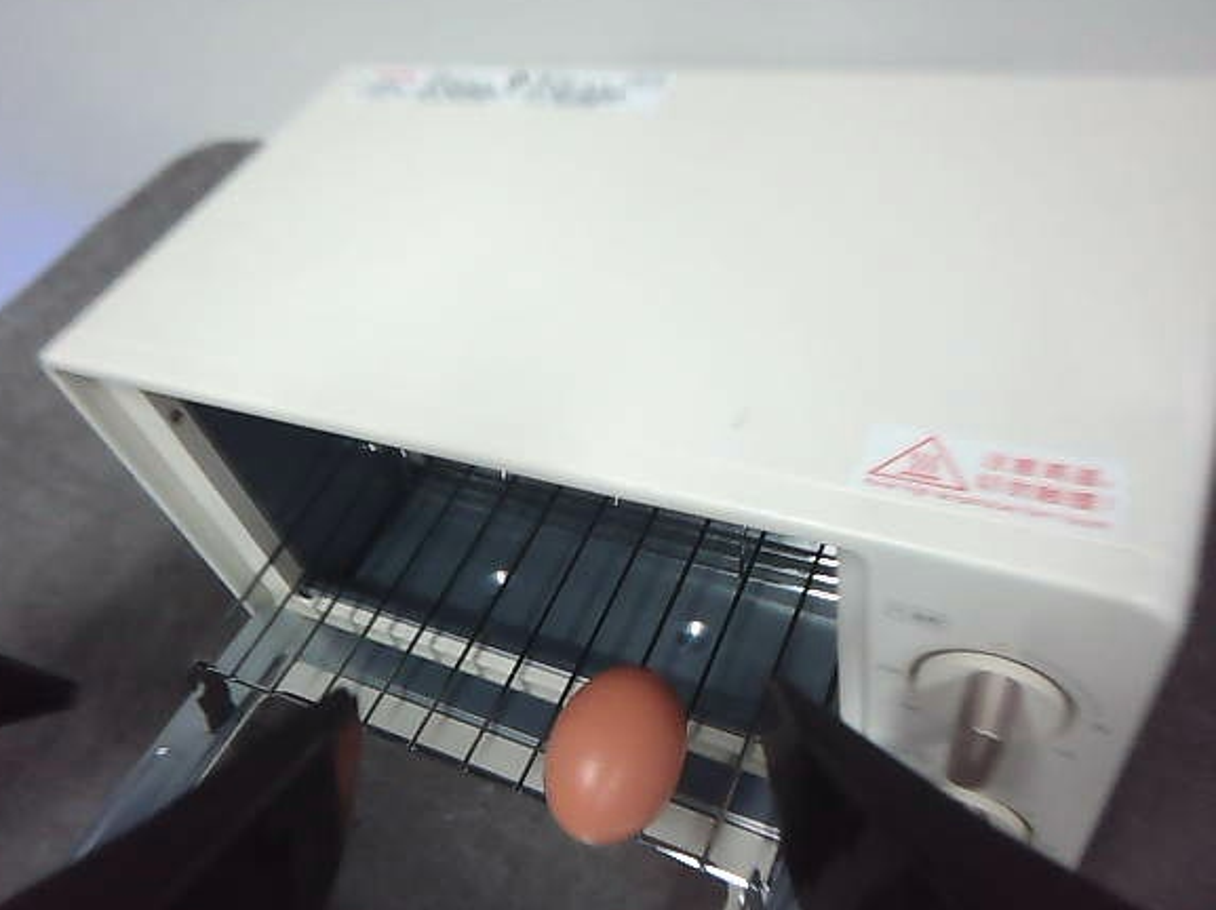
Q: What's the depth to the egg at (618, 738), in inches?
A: 12.1 in.
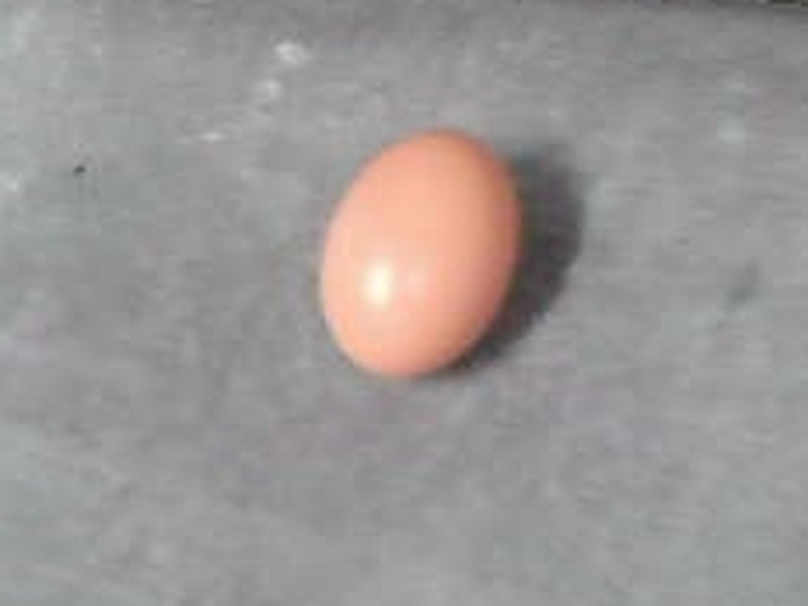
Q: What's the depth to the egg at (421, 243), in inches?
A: 13.6 in.
